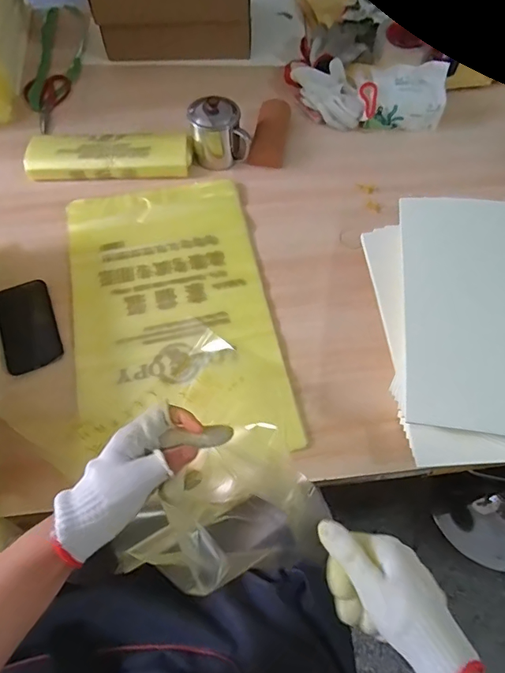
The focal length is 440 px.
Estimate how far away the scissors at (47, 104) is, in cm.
94.6
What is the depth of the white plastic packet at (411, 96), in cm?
88.8
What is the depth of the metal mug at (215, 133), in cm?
82.1
